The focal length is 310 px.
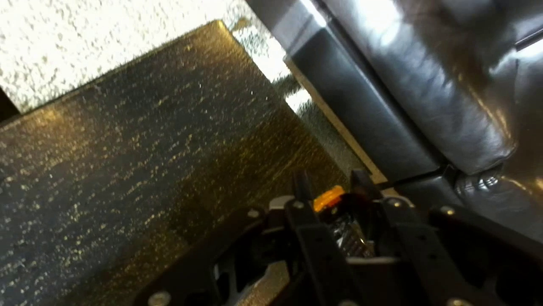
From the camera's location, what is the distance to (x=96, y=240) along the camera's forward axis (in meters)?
0.213

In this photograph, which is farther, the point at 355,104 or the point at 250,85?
the point at 355,104

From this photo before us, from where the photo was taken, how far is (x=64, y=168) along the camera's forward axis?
216 millimetres

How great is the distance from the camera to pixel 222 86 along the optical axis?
0.991ft

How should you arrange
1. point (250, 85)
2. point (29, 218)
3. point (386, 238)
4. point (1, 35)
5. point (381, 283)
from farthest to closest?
point (1, 35), point (250, 85), point (29, 218), point (386, 238), point (381, 283)

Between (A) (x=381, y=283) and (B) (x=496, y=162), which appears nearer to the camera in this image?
(A) (x=381, y=283)

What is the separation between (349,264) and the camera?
93 millimetres

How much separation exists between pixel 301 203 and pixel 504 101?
0.667m

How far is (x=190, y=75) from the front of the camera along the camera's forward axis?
0.288m

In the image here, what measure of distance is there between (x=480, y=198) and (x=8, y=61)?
96.8 cm

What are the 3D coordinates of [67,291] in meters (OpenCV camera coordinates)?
(-0.130, 0.086, 0.196)

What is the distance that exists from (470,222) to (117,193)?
0.219m

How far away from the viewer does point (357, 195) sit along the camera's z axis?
0.161 metres

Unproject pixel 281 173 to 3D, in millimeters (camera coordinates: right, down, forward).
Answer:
(8, 18, 308)

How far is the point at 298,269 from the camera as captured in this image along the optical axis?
0.103 m

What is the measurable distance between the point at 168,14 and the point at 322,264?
32.58 inches

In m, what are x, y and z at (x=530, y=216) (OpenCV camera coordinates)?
(0.531, 0.128, 0.644)

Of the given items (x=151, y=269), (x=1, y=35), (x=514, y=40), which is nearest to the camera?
(x=151, y=269)

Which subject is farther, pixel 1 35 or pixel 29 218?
pixel 1 35

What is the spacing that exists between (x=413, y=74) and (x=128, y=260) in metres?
0.580

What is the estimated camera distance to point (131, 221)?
227mm

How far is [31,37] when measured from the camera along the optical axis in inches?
23.79

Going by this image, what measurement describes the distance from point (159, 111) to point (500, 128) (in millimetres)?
622
